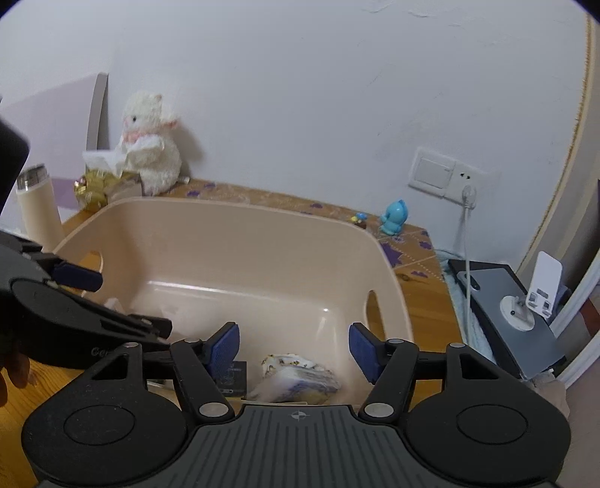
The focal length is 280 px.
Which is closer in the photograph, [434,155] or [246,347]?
[246,347]

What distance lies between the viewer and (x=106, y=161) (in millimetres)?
434

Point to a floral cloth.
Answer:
(284, 362)

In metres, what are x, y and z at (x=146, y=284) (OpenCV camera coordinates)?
(-0.194, 0.027, 0.329)

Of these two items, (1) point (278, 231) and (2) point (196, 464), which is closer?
(2) point (196, 464)

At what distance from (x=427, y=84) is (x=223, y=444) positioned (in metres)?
0.602

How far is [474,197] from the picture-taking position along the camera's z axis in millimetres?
499

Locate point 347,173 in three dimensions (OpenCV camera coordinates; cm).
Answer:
(11.1, -19.1, 56.8)

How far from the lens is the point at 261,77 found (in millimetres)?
477

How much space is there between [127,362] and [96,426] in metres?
0.033

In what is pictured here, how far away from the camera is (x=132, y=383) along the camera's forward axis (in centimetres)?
6.2

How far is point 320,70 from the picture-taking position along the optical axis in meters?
0.451

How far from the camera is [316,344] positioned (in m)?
0.304

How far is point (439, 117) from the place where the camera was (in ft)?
1.486

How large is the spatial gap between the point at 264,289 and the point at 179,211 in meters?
0.138

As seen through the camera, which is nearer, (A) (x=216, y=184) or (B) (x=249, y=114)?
(B) (x=249, y=114)

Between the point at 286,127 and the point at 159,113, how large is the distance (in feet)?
0.891

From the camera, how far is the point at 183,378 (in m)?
0.070
